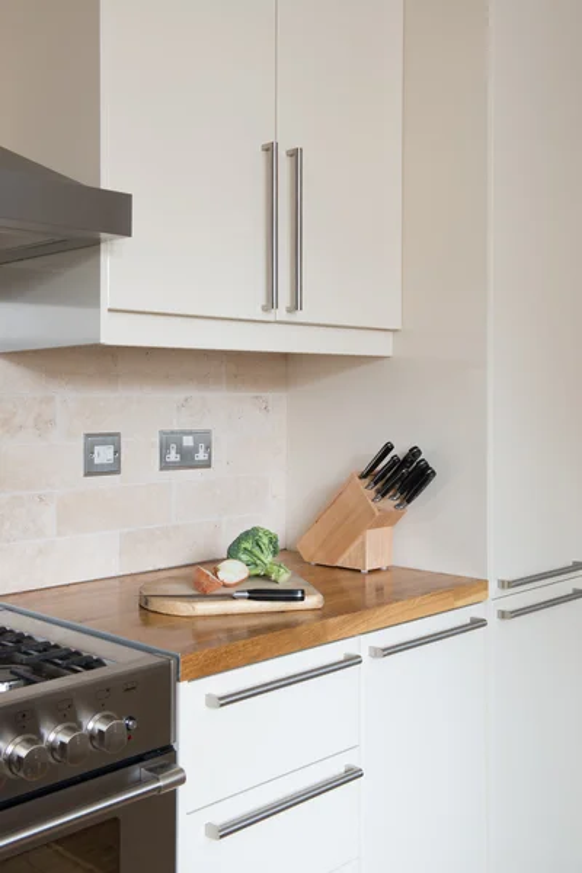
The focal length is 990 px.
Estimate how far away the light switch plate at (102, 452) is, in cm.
212.9
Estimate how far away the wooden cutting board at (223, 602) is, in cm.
180.5
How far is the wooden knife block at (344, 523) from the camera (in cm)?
223.0
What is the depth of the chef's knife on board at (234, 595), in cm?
181.4
